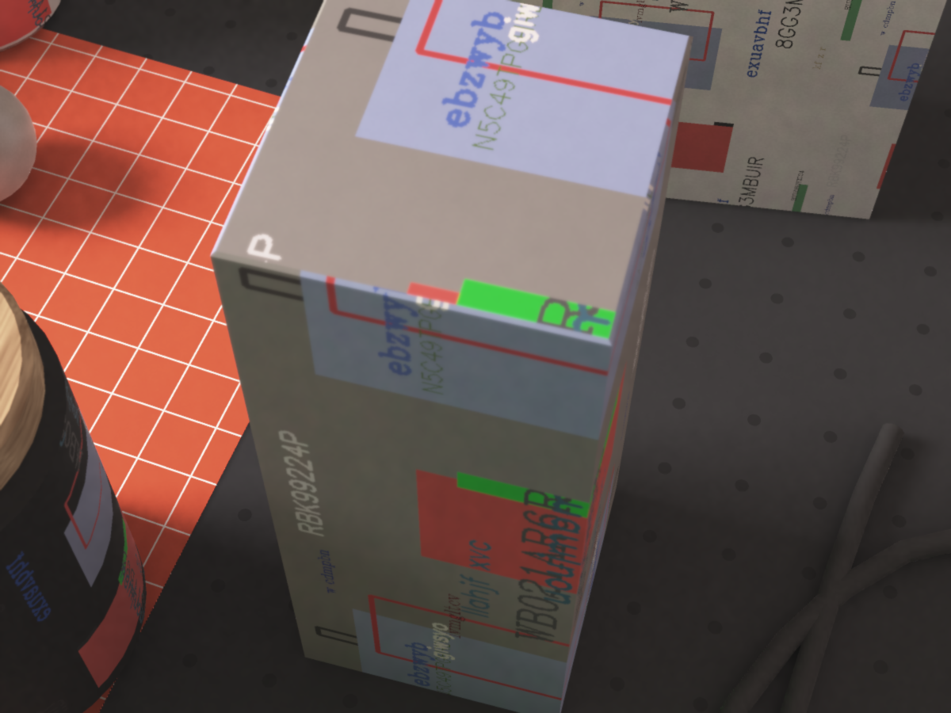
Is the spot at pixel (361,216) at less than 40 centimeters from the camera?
yes
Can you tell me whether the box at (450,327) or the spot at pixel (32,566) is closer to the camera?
the box at (450,327)
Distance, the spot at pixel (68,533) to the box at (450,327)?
approx. 13.6 centimeters
